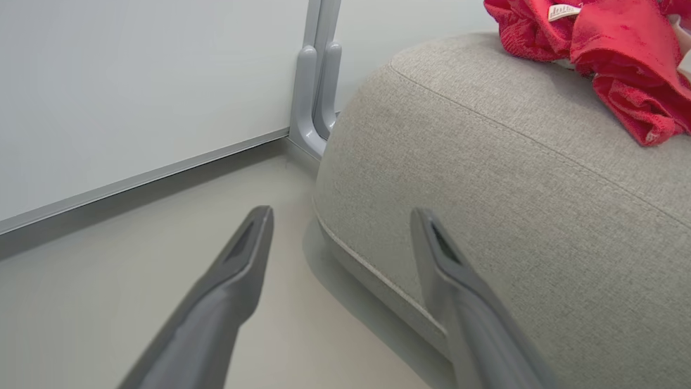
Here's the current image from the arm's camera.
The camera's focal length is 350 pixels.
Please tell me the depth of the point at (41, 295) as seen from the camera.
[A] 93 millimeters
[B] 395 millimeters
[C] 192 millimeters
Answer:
[B]
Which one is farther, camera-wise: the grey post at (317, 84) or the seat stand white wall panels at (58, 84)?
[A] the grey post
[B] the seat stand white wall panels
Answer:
[A]
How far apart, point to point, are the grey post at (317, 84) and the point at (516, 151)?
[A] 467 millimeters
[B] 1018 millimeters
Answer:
[A]
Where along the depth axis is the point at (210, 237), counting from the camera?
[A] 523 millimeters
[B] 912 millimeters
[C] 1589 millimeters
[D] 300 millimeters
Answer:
[A]
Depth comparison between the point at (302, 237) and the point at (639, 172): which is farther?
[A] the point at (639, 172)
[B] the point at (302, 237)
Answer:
[B]
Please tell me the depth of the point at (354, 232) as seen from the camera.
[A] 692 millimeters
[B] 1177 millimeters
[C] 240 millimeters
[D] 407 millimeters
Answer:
[D]
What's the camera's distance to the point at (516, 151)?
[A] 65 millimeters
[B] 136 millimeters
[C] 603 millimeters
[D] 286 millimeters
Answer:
[D]
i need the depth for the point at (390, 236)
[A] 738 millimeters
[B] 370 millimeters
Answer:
[B]
